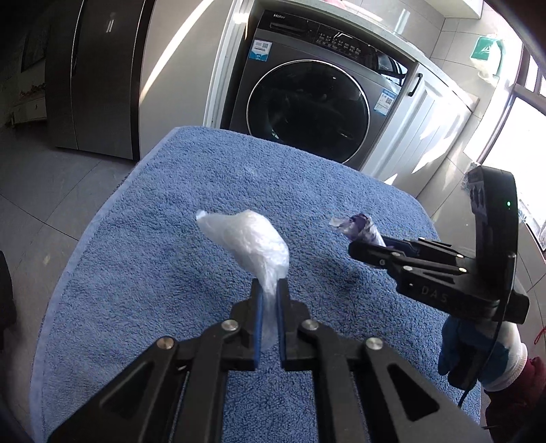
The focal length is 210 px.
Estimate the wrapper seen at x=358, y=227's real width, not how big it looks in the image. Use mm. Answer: I'd say 26 mm.
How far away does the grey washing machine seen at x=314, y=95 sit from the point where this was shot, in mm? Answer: 638 mm from the camera.
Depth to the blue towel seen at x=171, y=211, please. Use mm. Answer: That's 208 mm.
